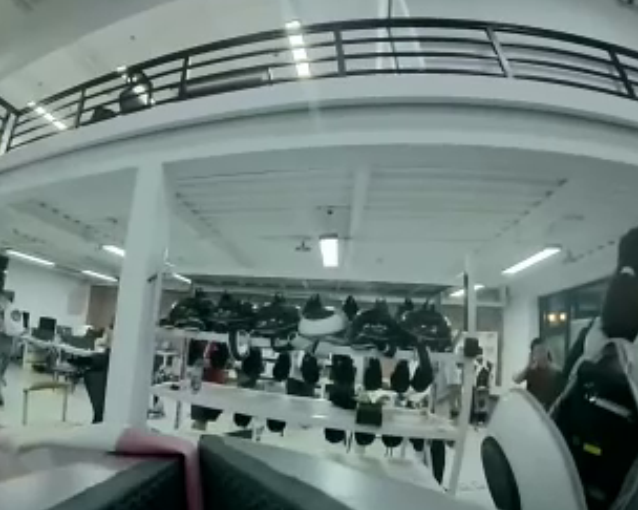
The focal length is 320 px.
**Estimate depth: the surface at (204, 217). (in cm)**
392.7 cm

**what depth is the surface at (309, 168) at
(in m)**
2.824 m

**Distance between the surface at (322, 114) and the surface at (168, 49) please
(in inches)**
200.5 in

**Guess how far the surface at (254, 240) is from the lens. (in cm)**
470.9 cm

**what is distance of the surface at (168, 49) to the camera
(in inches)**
201.9 in

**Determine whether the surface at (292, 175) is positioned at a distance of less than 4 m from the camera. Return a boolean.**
True

